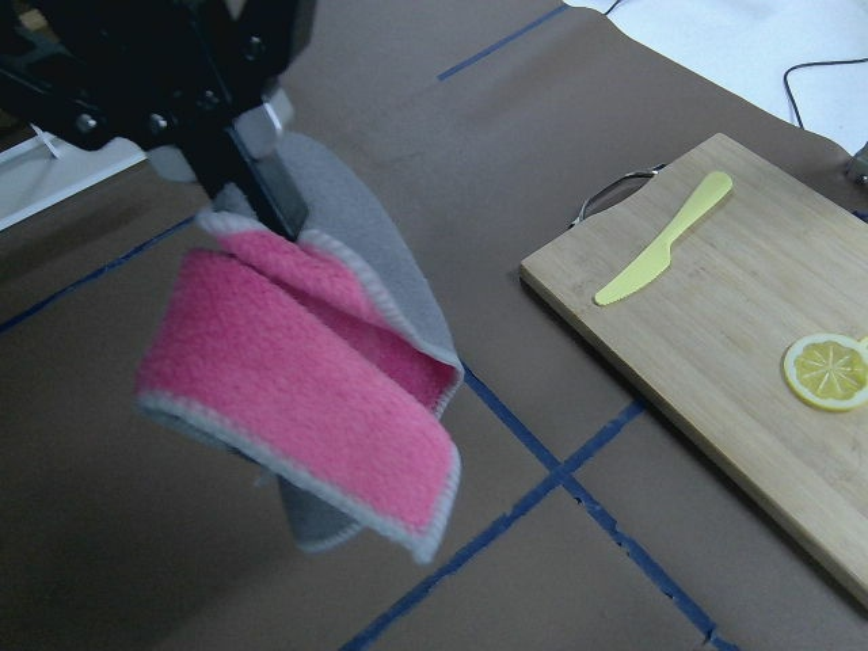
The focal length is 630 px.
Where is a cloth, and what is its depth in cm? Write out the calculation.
Pixel: (303, 356)
Edge pixels: (200, 250), (459, 473)
Size in the image = √((459 - 200)² + (473 - 250)²) = 342 px
Real size ≈ 10.9 cm
Distance from the camera = focal length × real size / size in the image = 630 × 10.9 / 342 = 20.1 cm
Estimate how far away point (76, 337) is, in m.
0.536
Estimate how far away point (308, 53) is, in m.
0.732
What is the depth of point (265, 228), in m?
0.215
